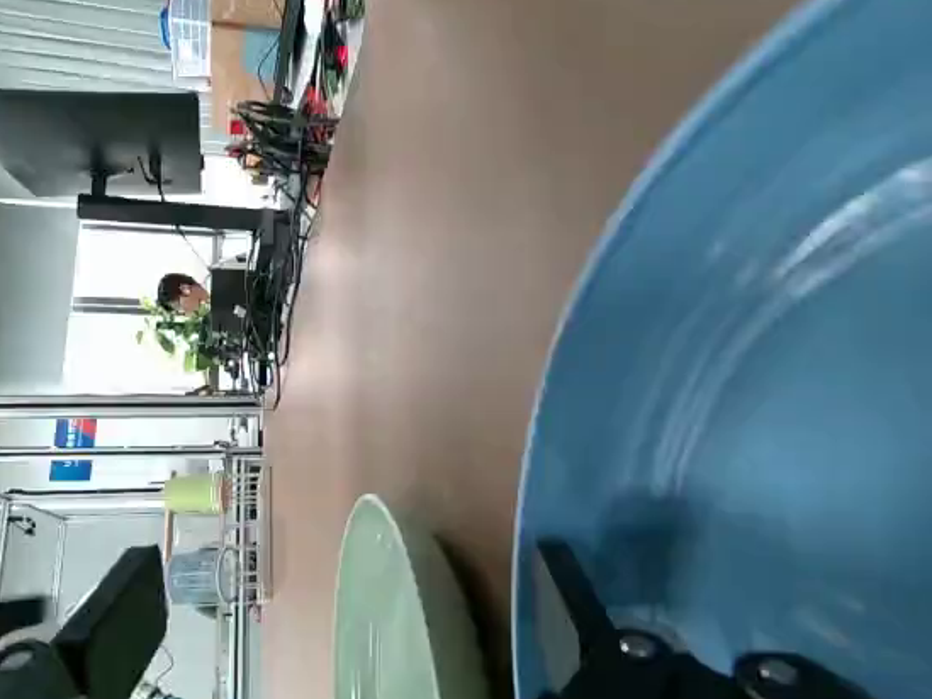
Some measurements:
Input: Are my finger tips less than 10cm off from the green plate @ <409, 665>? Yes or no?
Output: No
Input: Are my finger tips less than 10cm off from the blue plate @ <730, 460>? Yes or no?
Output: Yes
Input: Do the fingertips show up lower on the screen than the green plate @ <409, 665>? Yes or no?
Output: No
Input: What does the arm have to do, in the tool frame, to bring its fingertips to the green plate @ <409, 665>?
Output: Right 1.7cm, down 12.3cm and forward 13.5cm
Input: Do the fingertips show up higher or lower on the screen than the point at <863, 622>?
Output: Higher
